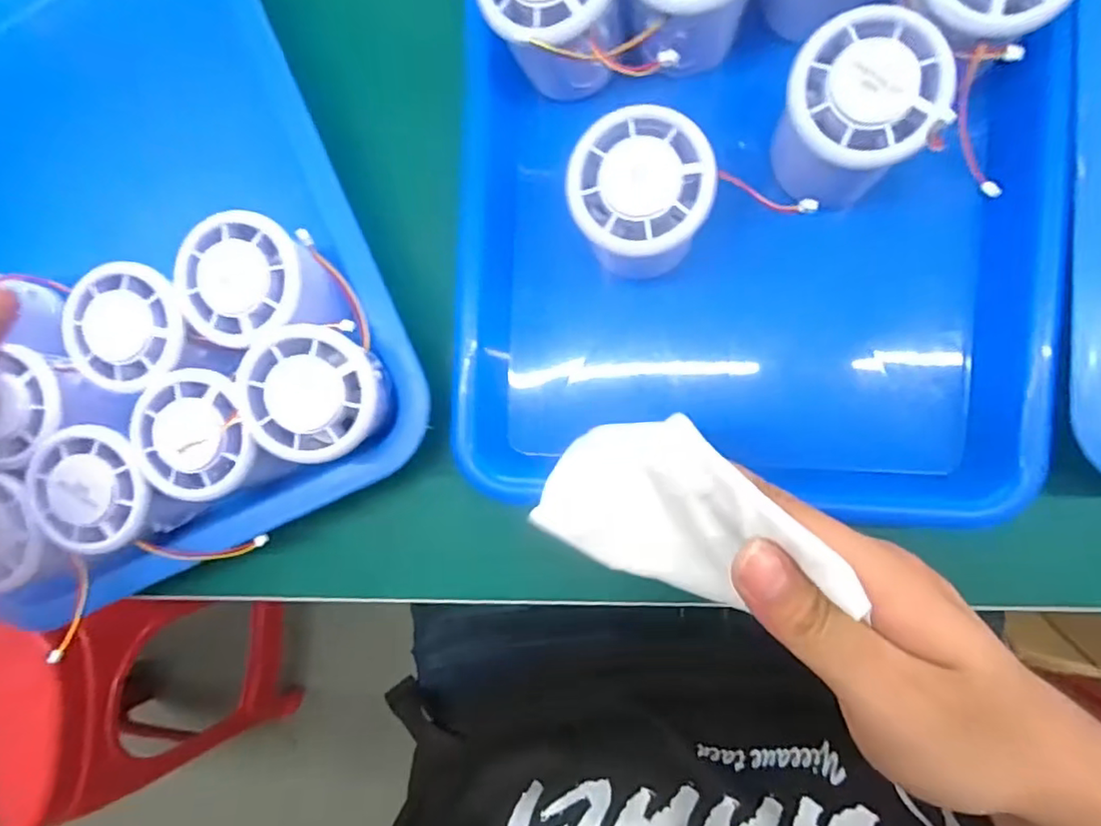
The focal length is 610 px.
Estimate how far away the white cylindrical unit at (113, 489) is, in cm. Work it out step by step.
Edges: (54, 433), (168, 532)
Physical size ≈ 7.0 cm
Size in the image = √((168 - 54)² + (532 - 433)²) = 151 px
Depth = focal length × physical size / size in the image = 610 × 7.0 / 151 = 28.3 cm
